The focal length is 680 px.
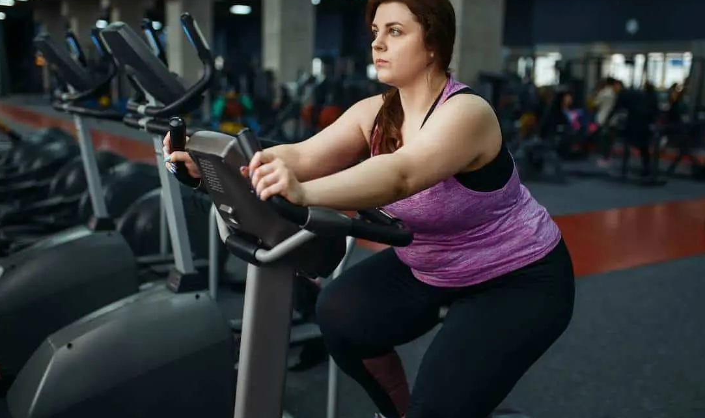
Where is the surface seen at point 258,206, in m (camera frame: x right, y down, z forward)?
(-0.16, 0.00, 1.18)

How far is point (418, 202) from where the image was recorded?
143 cm

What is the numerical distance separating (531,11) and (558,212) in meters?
12.3

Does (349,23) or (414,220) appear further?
(349,23)

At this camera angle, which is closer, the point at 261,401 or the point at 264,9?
the point at 261,401

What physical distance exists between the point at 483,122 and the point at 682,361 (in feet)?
6.43

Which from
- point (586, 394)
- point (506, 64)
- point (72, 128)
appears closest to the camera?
point (586, 394)

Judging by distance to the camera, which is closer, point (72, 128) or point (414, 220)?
point (414, 220)

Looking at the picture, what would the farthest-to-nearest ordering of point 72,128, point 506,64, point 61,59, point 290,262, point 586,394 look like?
point 506,64
point 72,128
point 61,59
point 586,394
point 290,262

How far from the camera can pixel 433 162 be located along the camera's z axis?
4.03 feet

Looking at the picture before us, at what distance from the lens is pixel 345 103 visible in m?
9.64

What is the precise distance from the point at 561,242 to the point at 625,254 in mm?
3191

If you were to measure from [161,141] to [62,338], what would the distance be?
2.51ft

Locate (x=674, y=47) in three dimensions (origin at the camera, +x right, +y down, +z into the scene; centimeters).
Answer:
(633, -316, 1325)

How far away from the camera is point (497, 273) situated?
4.85 feet

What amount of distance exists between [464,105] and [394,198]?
25 cm

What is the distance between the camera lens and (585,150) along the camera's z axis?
10087 millimetres

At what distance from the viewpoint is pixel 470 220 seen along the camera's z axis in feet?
4.72

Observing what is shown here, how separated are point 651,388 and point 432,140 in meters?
1.76

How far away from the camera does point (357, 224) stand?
43.7 inches

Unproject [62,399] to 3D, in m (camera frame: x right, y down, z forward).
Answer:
(-0.74, 0.48, 1.73)

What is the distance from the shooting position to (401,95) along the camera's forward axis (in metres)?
1.51

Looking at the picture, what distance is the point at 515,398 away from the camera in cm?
243
